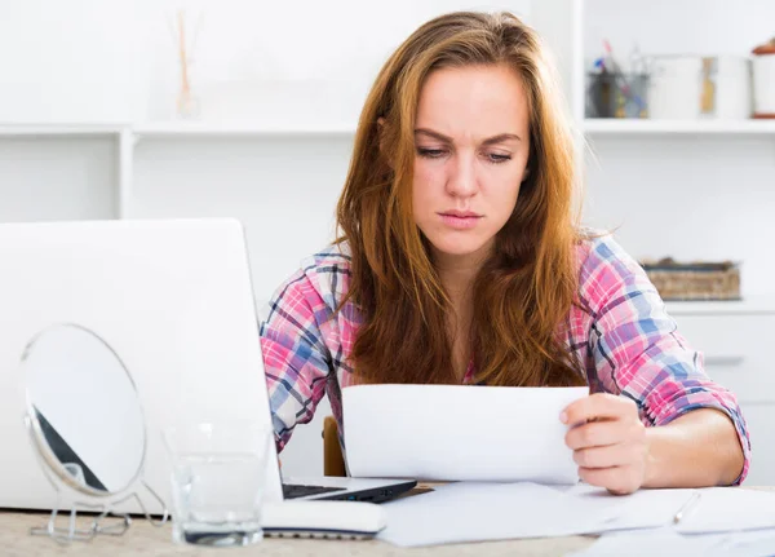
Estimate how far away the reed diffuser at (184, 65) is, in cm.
410.0
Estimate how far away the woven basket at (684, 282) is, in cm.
390.6
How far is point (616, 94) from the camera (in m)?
4.052
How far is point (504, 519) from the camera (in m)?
1.741
